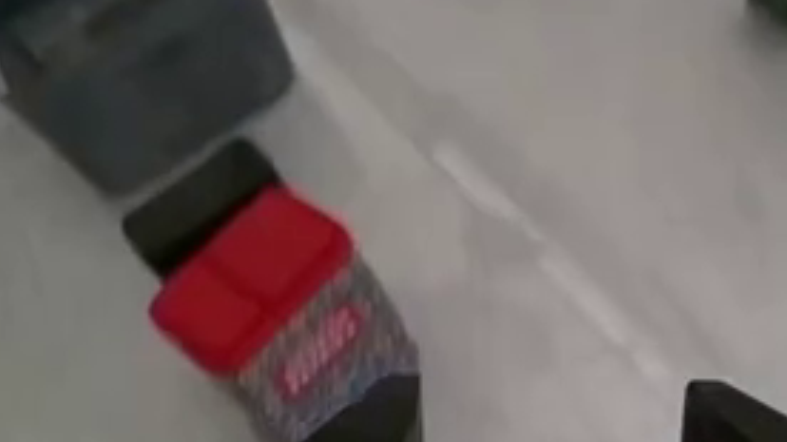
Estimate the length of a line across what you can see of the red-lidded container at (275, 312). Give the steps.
Real size ≈ 5.9 cm
Edge pixels: (229, 382), (358, 261)
Size in pixels = √((358 − 229)² + (382 − 261)²) = 177 px
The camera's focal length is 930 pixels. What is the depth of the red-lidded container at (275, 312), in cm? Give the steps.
Distance from the camera = focal length × real size / size in pixels = 930 × 5.9 / 177 = 31.0 cm
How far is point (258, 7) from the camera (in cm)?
45.9
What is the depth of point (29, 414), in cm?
41.3
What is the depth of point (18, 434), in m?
0.407
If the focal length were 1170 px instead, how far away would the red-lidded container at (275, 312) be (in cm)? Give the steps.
Distance from the camera = focal length × real size / size in pixels = 1170 × 5.9 / 177 = 39.0 cm
